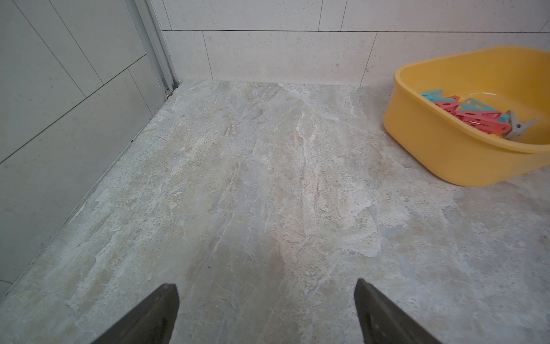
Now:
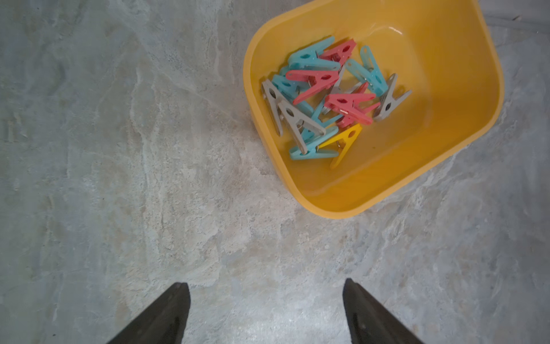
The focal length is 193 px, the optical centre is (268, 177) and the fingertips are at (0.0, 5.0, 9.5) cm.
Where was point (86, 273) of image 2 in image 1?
[250, 216]
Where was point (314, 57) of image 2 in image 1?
[436, 95]
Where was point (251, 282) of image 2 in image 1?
[425, 265]
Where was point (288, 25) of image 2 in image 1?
[413, 70]
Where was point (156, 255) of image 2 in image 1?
[312, 213]
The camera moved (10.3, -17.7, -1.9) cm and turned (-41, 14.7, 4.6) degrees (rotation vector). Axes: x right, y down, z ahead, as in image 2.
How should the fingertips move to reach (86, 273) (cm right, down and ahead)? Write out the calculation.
Match in image 1: (250, 216)
Lens distortion: small
Without the rotation = (250, 216) rotated by (41, -14.7, -4.6) degrees = (187, 69)
Shift in y = 69 - 273 = -204 px
Pixels from centre = 69 - 177 = -108 px
Depth = (focal length * move down - pixels from centre * move ahead) / shift = (193 * (-17.7) - (-108) * (-1.9)) / (-204) = (-3416.1 - 205.2) / (-204) = -3621.3 / (-204) = 17.8 cm
Right of the camera ≈ -16.9 cm
Down from the camera ≈ 8.2 cm
From the fingertips = (right, down, depth) - fingertips = (-16.9, 8.2, 17.8) - (0.0, 5.0, 9.5) = (-16.9, 3.2, 8.3) cm
Would the fingertips close on that exact spot? no
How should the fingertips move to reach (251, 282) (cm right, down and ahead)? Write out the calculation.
Match in image 1: (425, 265)
Lens distortion: small
Without the rotation = (425, 265) rotated by (41, -14.7, -4.6) degrees = (352, 108)
Shift in y = 108 - 282 = -174 px
Pixels from centre = 108 - 177 = -69 px
Depth = (focal length * move down - pixels from centre * move ahead) / shift = (193 * (-17.7) - (-69) * (-1.9)) / (-174) = (-3416.1 - 131.1) / (-174) = -3547.2 / (-174) = 20.4 cm
Right of the camera ≈ -1.8 cm
Down from the camera ≈ 10.4 cm
From the fingertips = (right, down, depth) - fingertips = (-1.8, 10.4, 20.4) - (0.0, 5.0, 9.5) = (-1.8, 5.4, 10.9) cm
Would the fingertips close on that exact spot? no
